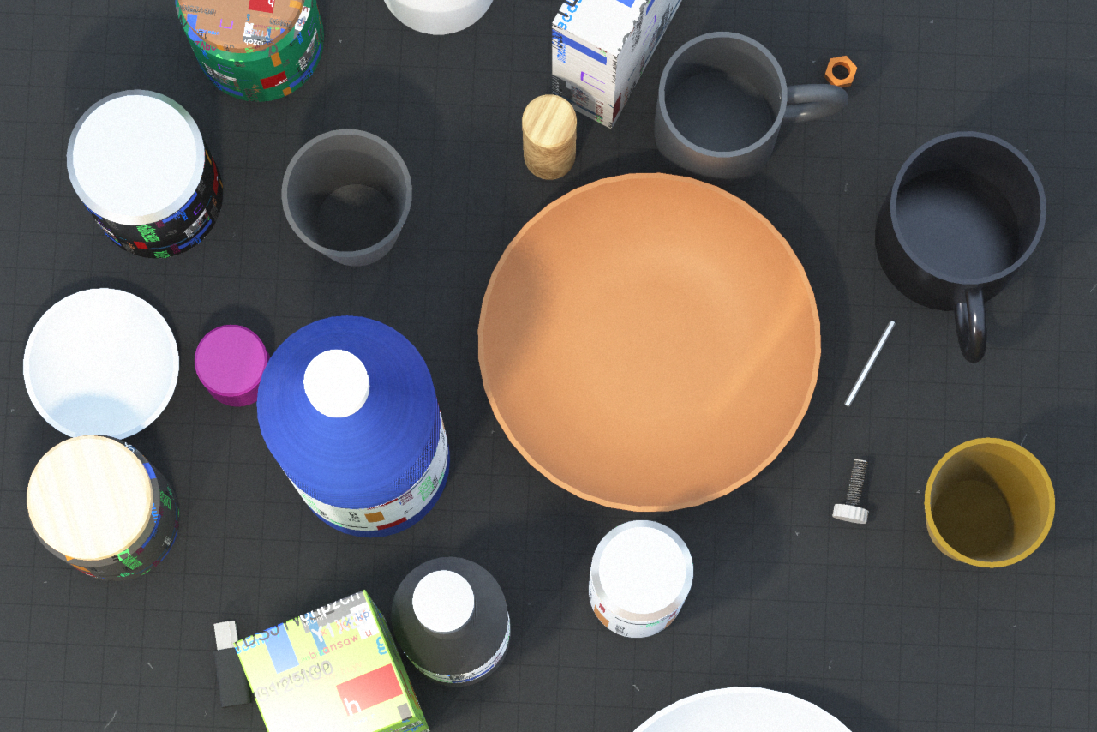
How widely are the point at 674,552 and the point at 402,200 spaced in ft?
0.847

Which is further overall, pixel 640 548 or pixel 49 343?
pixel 49 343

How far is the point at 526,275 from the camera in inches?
74.15

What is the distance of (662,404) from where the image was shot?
1.891 m

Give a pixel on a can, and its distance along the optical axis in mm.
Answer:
(145, 173), 1803 mm

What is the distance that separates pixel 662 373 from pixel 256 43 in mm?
297

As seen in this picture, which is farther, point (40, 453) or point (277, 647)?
point (40, 453)

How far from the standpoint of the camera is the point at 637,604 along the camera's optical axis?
174.5cm

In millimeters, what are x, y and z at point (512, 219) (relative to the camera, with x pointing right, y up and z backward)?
(-20, 83, -1911)

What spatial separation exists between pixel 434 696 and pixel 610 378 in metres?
0.203

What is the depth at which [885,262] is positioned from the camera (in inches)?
74.27

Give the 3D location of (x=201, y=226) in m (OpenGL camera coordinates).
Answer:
(-0.193, 0.077, -1.878)

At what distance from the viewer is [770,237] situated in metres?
1.871

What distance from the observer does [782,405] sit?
1.870m

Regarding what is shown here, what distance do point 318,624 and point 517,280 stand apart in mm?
284

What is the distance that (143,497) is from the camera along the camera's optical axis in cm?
176.9

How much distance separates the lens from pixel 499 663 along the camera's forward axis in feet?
6.084
